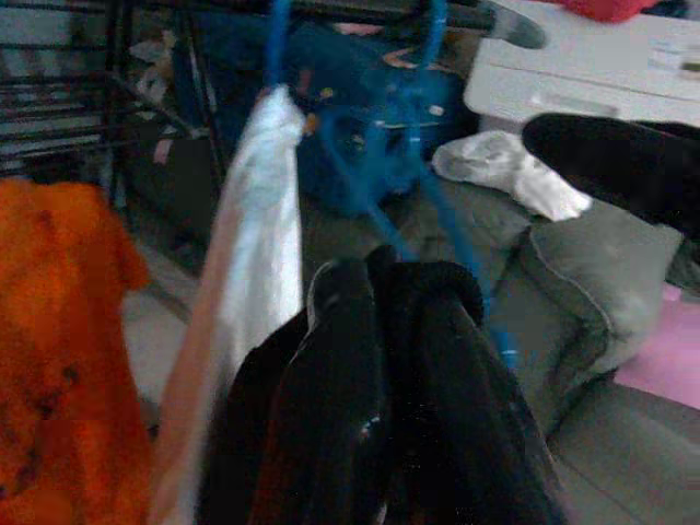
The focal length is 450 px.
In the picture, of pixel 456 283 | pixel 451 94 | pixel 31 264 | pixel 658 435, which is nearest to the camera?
pixel 456 283

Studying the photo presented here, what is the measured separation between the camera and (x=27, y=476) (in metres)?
0.236

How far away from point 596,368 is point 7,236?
0.701 metres

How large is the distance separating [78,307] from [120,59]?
0.785m

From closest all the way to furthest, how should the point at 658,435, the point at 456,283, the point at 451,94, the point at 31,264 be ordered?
the point at 456,283 < the point at 31,264 < the point at 658,435 < the point at 451,94

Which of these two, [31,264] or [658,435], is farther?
[658,435]

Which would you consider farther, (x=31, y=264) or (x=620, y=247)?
(x=620, y=247)

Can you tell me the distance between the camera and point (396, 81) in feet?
2.235

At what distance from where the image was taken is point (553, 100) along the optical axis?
28.42 inches

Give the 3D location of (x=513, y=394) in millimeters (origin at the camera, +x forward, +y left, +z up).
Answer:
(61, -22, -18)

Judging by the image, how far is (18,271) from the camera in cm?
23.8

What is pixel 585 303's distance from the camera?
629mm

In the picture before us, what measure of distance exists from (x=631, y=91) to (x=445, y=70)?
0.304 meters

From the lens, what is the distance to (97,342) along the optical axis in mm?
287

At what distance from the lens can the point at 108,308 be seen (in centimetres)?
29.9

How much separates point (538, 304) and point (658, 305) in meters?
0.178

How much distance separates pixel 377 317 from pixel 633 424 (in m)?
0.714

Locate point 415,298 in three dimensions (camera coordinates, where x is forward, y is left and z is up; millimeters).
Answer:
(73, -10, -6)

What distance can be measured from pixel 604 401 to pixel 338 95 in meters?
0.621

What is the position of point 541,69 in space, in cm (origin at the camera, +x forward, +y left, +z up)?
(72.1, -31.1, 31.7)

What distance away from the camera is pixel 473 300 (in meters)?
0.082

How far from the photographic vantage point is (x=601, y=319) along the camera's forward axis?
620 mm

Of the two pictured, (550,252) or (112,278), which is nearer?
(112,278)
